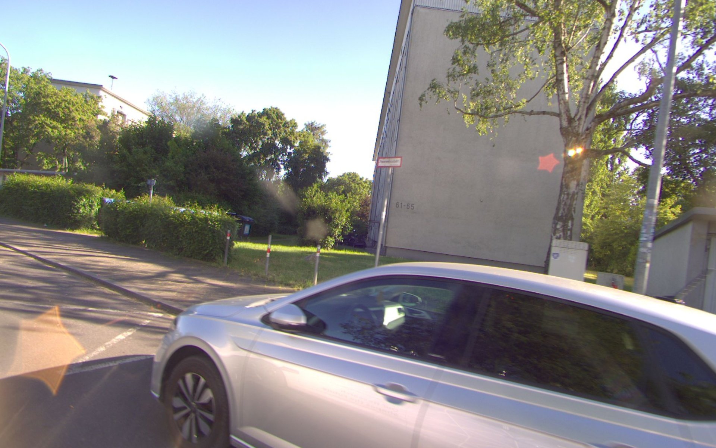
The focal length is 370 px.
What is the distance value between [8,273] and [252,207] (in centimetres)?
1987

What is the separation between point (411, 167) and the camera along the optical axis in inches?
805

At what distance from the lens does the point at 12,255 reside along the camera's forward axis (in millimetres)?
8706

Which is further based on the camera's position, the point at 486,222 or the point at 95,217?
the point at 486,222

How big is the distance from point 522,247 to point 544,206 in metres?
2.49

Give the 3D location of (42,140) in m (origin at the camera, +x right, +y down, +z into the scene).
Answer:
(-38.44, -10.84, 44.65)

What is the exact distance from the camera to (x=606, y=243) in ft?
147

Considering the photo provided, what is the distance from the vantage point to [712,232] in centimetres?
849

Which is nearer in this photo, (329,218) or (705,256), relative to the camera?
(705,256)

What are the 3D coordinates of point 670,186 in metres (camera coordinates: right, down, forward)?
(13.28, -1.94, 15.73)

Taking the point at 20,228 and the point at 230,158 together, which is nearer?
the point at 20,228

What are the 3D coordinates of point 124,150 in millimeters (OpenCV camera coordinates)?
(-14502, -4973, 22704)

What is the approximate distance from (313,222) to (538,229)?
12.5 m

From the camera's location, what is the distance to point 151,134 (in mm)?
23994

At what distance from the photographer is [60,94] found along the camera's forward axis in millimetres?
42264

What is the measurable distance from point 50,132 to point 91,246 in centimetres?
3826

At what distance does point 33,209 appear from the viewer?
53.6ft

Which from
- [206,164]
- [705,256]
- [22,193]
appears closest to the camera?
[705,256]

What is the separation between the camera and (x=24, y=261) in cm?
848

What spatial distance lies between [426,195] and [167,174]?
48.6 feet

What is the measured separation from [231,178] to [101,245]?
1096cm

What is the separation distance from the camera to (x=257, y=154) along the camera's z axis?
44972mm

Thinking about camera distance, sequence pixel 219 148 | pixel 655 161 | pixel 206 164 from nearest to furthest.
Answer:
pixel 655 161, pixel 206 164, pixel 219 148
